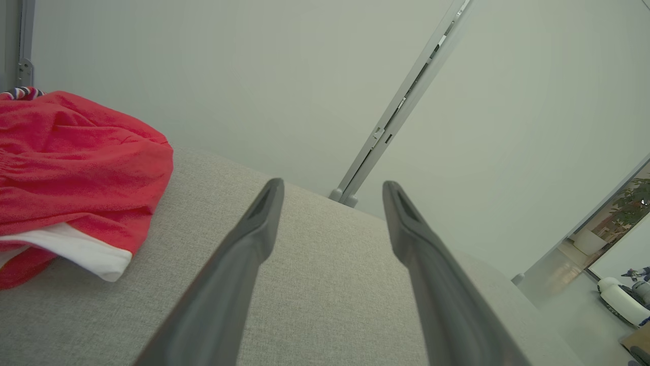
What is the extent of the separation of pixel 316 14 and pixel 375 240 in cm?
59.4

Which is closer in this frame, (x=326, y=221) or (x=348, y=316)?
(x=348, y=316)

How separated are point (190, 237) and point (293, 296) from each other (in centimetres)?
13.4

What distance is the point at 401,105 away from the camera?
788 millimetres

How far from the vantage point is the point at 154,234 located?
0.26 m

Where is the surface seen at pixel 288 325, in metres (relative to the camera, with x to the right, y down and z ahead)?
(-0.035, 0.152, 0.248)

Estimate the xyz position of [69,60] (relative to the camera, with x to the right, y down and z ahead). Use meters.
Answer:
(-0.690, -0.315, 0.633)

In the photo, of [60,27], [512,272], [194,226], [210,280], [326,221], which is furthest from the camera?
[512,272]

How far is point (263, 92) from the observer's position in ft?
2.39

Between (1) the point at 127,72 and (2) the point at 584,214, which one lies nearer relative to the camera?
(1) the point at 127,72

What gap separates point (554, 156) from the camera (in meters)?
0.91

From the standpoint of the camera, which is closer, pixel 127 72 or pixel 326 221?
pixel 326 221

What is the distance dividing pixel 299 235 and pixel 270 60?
0.54 m

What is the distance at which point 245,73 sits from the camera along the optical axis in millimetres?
699

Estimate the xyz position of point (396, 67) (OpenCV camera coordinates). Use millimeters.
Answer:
(219, -322, 732)

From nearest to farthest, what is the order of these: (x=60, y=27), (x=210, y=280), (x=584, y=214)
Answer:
(x=210, y=280) < (x=60, y=27) < (x=584, y=214)

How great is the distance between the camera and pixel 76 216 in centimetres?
17.0

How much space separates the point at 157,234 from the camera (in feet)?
0.85

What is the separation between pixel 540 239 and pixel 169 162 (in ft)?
4.84

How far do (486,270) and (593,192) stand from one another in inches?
33.87

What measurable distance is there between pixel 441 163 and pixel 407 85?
318 mm

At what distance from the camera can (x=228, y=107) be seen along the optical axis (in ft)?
2.42

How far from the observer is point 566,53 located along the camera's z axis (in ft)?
2.45
